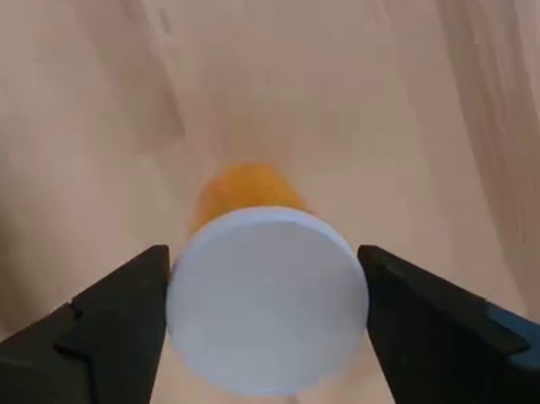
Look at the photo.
| breadth of the orange bottle at (263, 285) (inches) | 1.6 |
| distance from camera to the orange bottle at (263, 285) (inches) | 3.6 |
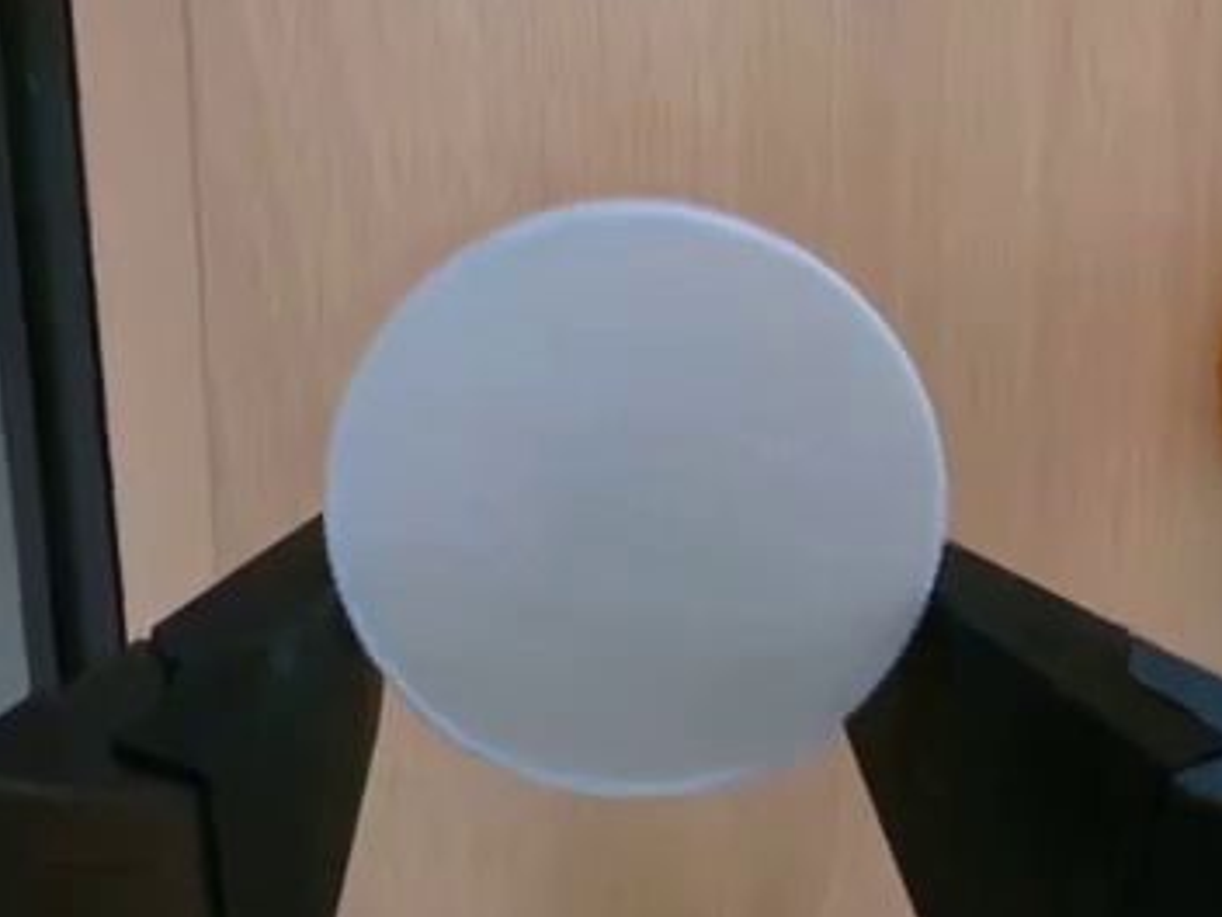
| breadth of the white-capped bottle at (640, 494) (inches) | 1.7 |
| distance from camera to the white-capped bottle at (640, 494) (inches) | 3.1 |
